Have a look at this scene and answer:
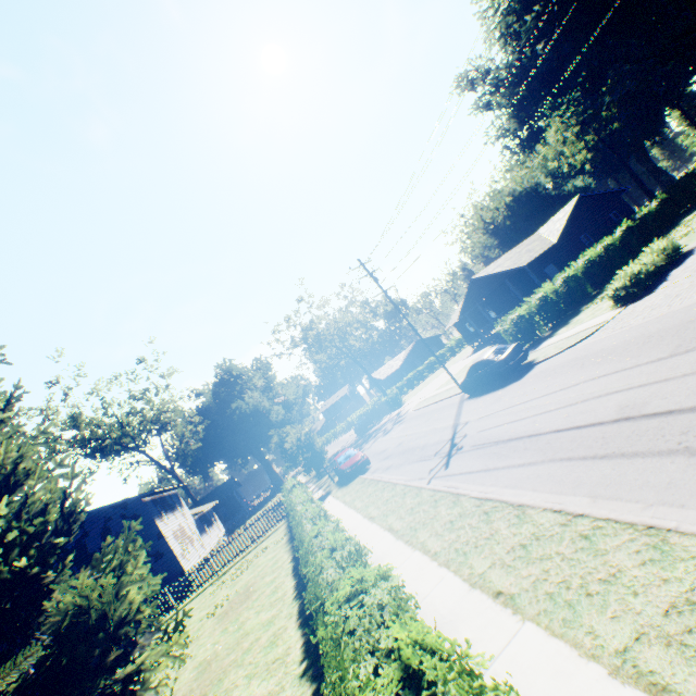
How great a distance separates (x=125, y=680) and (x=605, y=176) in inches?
3432

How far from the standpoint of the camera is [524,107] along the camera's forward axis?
148 ft

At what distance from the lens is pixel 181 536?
3080 cm

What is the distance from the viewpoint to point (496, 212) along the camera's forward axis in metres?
60.8

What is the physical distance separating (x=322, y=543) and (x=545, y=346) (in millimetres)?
16368

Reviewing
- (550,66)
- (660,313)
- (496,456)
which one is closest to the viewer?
(496,456)

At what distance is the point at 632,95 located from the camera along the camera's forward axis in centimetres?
5912

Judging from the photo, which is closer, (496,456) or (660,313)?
(496,456)

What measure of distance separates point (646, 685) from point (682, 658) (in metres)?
0.41

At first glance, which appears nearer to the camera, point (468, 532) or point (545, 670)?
point (545, 670)

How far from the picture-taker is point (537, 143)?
148 feet

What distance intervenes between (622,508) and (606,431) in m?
2.68

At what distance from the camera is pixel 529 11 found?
114 ft

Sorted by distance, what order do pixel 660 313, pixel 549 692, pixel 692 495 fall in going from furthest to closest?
1. pixel 660 313
2. pixel 692 495
3. pixel 549 692

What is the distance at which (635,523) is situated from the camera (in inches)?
190

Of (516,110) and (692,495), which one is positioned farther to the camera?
(516,110)

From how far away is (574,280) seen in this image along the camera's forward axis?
79.6 feet

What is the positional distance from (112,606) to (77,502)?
3.90 metres

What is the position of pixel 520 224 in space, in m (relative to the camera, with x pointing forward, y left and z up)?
(61.53, -30.48, 21.82)

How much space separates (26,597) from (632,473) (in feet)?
49.1

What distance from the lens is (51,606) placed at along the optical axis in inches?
336

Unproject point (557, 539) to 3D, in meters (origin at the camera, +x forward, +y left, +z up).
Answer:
(5.54, -3.33, -3.05)

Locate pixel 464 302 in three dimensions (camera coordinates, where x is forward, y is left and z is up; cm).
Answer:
(3653, -1227, 474)
